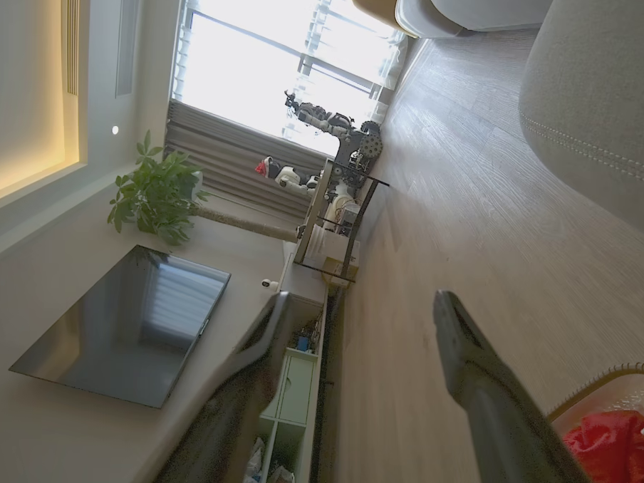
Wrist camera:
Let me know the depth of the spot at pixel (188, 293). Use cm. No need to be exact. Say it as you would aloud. two hundred sixty-nine centimetres
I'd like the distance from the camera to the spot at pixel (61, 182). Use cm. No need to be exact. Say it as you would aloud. three hundred twenty centimetres
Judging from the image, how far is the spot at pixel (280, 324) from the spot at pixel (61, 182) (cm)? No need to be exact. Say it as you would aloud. three hundred eighty centimetres
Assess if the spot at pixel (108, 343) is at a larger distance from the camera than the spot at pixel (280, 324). yes
